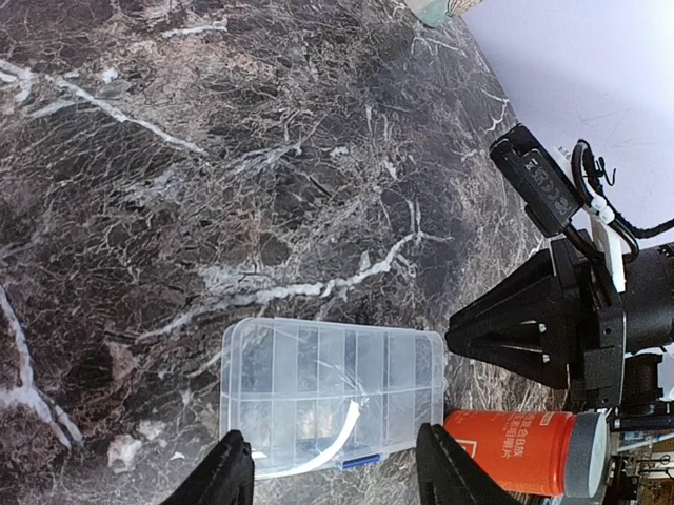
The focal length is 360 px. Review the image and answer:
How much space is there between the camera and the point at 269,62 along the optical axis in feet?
0.64

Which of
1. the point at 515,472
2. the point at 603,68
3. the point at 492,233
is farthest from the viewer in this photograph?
the point at 603,68

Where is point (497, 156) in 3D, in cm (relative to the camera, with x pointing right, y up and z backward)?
(7.6, 4.4, -14.7)

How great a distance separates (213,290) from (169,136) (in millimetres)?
73

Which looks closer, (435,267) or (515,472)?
(515,472)

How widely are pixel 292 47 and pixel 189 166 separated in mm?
117

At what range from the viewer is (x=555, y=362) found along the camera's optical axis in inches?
6.54

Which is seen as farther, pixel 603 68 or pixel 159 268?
pixel 603 68

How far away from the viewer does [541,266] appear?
180mm

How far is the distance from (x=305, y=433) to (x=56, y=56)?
208mm

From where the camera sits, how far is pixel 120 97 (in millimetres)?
134

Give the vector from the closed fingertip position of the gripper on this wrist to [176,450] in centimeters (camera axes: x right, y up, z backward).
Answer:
(-6.3, -2.4, -2.8)

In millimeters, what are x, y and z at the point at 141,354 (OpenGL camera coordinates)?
(-71, -38, -123)

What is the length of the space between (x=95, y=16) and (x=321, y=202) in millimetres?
161

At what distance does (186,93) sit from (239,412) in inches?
5.90

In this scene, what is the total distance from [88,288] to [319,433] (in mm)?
116

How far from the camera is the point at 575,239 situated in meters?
0.15

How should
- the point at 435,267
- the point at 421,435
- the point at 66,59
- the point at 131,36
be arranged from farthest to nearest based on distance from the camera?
1. the point at 435,267
2. the point at 131,36
3. the point at 66,59
4. the point at 421,435

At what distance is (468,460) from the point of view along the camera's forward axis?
0.07m

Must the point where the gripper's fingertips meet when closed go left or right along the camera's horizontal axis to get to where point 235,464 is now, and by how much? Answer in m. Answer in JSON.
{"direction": "left", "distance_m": 0.025}

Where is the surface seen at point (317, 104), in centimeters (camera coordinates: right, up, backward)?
(-0.6, 9.2, -21.0)

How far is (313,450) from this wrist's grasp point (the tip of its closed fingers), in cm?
6.3

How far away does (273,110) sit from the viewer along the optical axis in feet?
0.62

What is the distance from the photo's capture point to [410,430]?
17.7 centimetres

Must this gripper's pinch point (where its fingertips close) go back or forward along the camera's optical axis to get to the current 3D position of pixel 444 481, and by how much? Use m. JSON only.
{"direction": "back", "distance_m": 0.023}

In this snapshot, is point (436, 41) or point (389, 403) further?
point (436, 41)

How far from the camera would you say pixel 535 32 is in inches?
17.75
